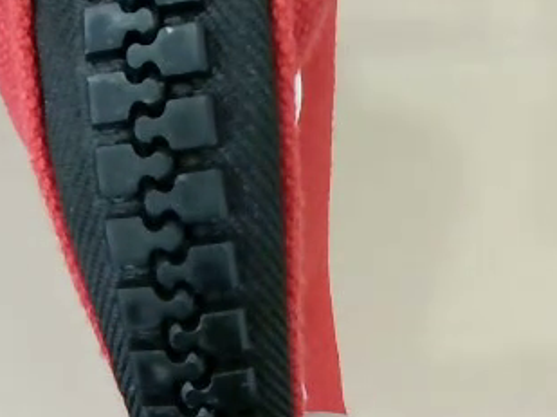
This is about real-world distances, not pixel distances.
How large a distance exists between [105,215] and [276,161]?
19 millimetres

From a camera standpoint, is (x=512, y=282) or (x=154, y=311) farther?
(x=512, y=282)

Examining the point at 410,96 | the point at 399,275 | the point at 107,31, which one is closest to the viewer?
the point at 107,31

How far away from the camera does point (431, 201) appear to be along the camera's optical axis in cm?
41.6

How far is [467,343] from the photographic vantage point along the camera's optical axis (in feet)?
1.49

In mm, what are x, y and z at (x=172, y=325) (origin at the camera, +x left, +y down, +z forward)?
(11, 13, 69)

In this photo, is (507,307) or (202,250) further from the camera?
(507,307)

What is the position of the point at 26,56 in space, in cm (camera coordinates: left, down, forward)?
(2.8, -1.7, 6.8)

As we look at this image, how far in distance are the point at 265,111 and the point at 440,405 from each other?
454 mm

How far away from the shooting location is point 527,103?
0.39 m

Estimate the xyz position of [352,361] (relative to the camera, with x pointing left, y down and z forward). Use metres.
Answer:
(-0.054, 0.109, 0.456)

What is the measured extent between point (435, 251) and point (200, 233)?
380 mm

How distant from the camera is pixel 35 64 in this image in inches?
2.69

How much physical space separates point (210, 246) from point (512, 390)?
1.530ft

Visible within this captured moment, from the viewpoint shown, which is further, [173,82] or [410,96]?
[410,96]

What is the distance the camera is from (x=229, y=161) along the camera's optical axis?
66 millimetres

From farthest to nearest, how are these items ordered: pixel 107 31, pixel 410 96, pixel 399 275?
pixel 399 275
pixel 410 96
pixel 107 31

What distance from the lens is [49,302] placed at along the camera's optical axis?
436mm

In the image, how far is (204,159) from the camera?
0.214 ft

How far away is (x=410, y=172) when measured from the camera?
409 mm

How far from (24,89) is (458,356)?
0.44 metres

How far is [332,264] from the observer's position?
43.0cm

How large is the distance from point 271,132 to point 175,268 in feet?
0.06
